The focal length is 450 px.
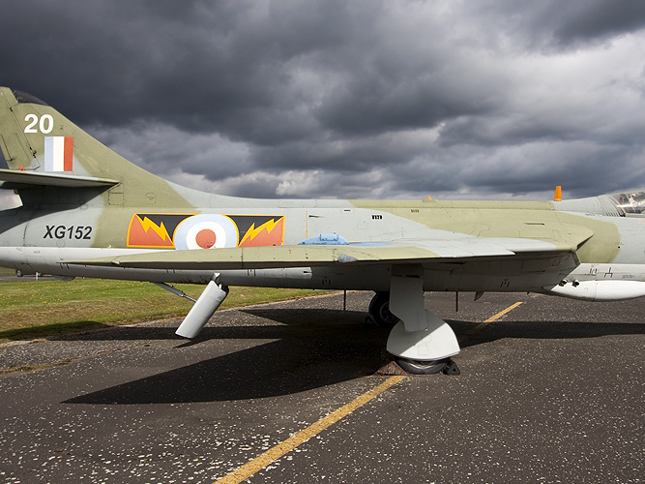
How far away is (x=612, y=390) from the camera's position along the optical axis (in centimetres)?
495

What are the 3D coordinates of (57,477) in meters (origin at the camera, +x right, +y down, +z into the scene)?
(-1.91, 1.71, 3.35)

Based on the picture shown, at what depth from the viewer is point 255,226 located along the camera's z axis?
732 cm

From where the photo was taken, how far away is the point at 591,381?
528 cm

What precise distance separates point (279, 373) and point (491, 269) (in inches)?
140

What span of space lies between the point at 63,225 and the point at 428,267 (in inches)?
234

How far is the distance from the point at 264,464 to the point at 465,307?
951 centimetres

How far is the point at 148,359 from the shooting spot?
22.5 feet

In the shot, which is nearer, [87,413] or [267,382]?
[87,413]

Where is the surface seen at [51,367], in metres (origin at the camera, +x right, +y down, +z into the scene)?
(-3.75, 1.75, 6.46)

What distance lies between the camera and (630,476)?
10.2ft

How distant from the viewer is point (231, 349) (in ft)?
24.2

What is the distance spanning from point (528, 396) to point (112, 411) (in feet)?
14.4

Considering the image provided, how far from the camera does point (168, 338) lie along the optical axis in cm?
846

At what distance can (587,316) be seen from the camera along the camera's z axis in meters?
10.4

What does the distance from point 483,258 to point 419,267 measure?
868mm

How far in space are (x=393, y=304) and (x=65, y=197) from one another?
18.8 ft

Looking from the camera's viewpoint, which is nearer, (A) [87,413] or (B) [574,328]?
(A) [87,413]

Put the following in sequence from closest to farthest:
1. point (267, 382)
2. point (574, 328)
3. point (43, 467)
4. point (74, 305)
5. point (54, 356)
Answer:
point (43, 467)
point (267, 382)
point (54, 356)
point (574, 328)
point (74, 305)

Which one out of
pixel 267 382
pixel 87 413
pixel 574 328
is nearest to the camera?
pixel 87 413

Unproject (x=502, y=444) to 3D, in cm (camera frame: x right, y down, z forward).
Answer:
(151, 170, 365)

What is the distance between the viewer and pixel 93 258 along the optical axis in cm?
742

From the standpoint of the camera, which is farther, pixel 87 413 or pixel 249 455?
pixel 87 413
